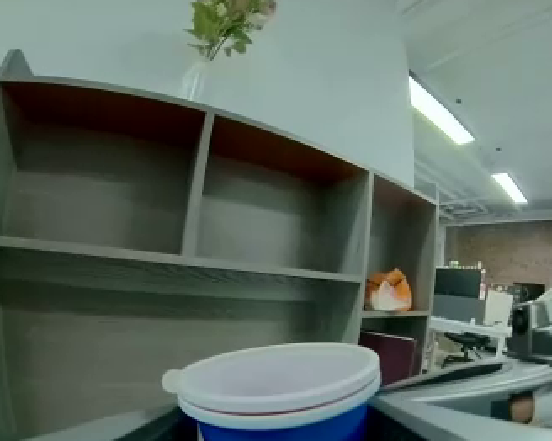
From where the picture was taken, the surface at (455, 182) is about 3655 millimetres away.
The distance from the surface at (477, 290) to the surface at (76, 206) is 2884 millimetres.
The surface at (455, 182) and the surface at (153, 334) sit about 4548 millimetres from each other.
